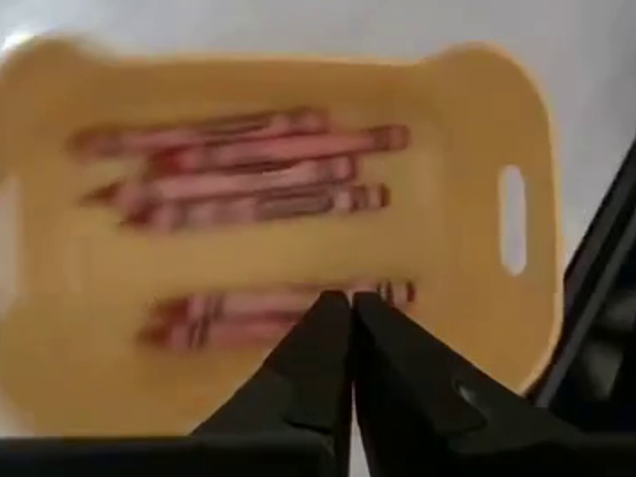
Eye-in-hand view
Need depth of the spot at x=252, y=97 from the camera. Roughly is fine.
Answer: 18cm
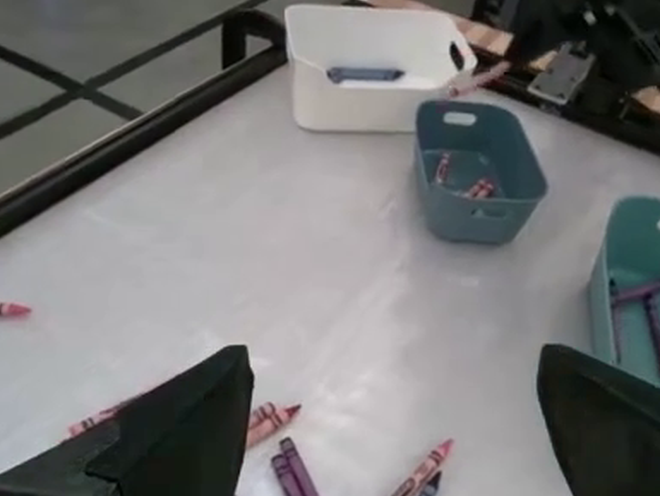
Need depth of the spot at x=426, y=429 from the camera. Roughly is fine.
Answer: 38cm
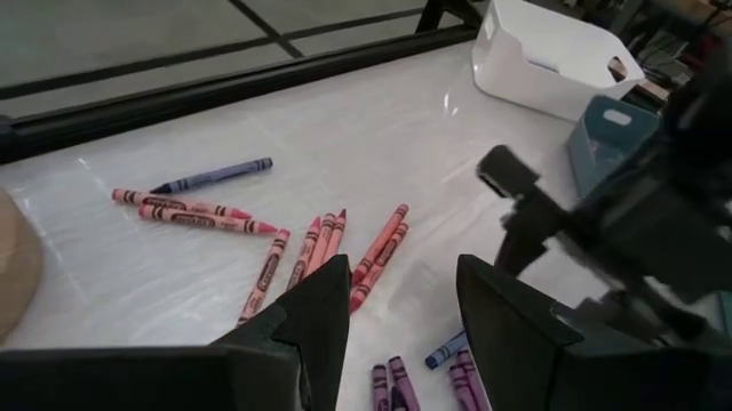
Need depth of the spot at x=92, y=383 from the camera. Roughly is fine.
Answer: 4cm
